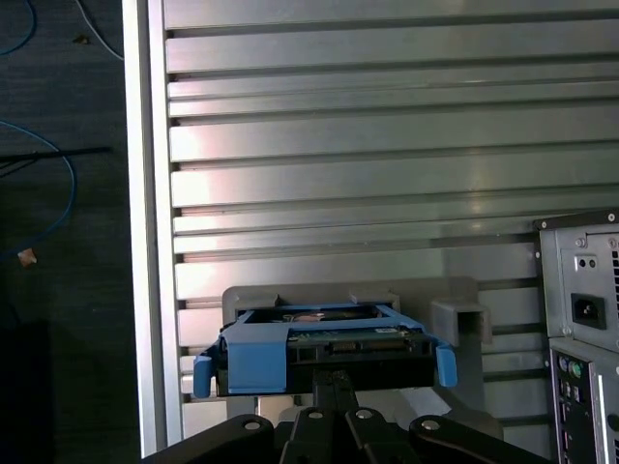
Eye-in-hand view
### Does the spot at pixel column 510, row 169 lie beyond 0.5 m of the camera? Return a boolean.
false

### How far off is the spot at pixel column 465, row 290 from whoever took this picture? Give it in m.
~0.326 m

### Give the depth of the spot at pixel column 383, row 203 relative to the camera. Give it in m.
~0.332 m

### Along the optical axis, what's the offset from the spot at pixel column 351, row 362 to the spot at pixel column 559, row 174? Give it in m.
~0.162 m

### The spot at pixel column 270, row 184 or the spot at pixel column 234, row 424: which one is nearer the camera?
the spot at pixel column 234, row 424

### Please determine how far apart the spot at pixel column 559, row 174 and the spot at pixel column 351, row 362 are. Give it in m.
~0.283 m

